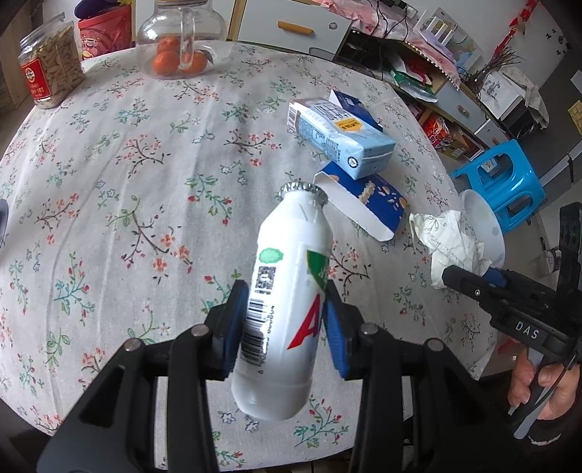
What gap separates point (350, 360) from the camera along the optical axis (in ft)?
0.226

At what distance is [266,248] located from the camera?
98 millimetres

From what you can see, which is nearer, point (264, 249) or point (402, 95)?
point (264, 249)

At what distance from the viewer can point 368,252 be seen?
213 mm

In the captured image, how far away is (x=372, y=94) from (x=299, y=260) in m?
0.424

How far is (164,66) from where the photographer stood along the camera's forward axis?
20.1cm

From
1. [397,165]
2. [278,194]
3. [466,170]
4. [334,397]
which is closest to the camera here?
[334,397]

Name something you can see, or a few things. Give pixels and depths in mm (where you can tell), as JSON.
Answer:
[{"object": "white plastic bottle", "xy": [288, 293], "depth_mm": 88}, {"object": "blue stool", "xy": [500, 181]}]

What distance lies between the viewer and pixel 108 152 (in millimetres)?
162

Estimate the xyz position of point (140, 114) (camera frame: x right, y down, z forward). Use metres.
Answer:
(-0.169, -0.137, 0.190)

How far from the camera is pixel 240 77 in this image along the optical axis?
261 millimetres

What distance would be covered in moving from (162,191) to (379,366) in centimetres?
19.0

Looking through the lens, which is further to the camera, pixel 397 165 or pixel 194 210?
pixel 397 165

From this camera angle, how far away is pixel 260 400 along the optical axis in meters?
0.075

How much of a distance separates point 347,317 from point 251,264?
0.101 metres

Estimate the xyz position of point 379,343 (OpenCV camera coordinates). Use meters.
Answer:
(0.032, 0.038, 0.071)

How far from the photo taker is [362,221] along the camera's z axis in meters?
0.214

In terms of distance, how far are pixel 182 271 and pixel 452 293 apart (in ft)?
0.971
